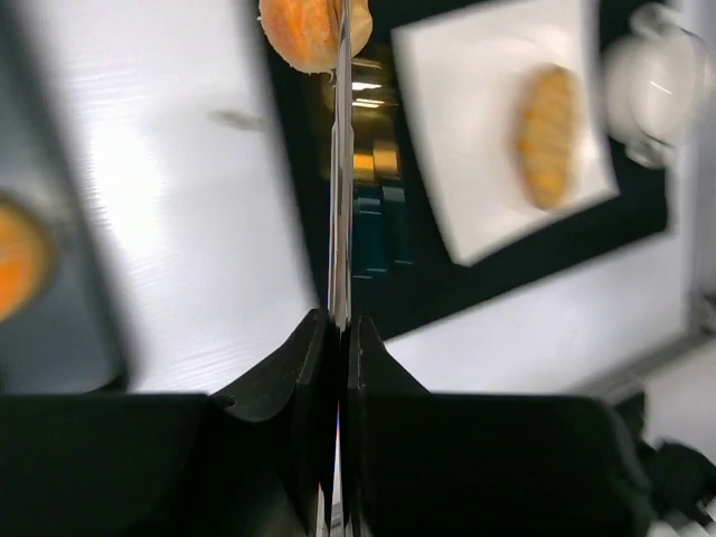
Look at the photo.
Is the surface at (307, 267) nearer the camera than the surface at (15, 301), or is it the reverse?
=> the surface at (15, 301)
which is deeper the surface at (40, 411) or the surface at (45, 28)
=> the surface at (45, 28)
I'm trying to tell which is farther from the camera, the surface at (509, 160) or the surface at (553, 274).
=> the surface at (553, 274)
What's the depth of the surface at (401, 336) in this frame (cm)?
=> 43.6 centimetres
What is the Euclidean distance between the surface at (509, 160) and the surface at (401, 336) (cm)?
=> 20.3 centimetres
